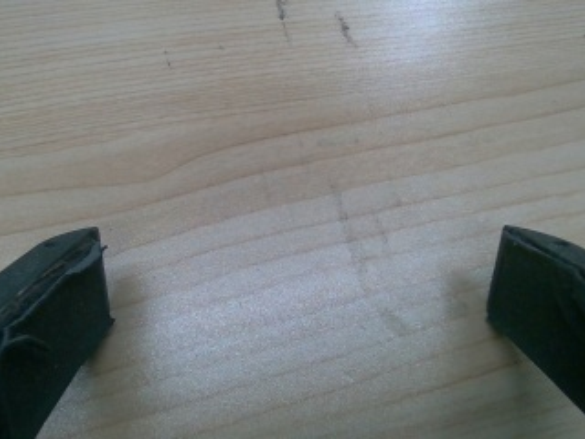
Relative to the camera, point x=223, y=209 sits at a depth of 11.0 centimeters.
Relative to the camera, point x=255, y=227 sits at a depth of 10.8 centimeters.
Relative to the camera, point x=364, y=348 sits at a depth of 9.7 centimeters.
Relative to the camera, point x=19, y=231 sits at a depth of 10.1 centimeters.
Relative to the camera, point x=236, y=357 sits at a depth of 9.4 centimeters.
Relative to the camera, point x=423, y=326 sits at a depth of 10.1 centimeters.
